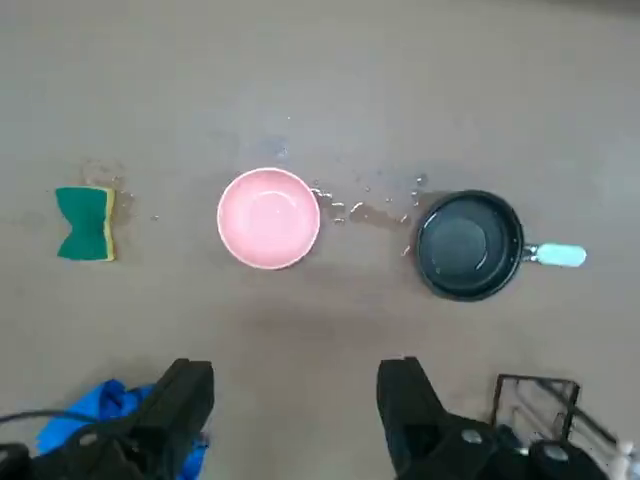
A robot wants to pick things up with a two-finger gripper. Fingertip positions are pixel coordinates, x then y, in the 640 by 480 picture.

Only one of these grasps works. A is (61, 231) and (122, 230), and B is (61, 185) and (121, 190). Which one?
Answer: A

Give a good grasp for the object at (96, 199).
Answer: [[63, 221], [122, 224]]

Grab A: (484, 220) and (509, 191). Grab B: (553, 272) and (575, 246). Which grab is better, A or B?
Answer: A

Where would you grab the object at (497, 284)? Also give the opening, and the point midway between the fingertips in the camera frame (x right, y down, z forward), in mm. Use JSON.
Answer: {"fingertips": [[491, 236], [518, 195]], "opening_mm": 72, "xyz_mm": [272, -43, 577]}

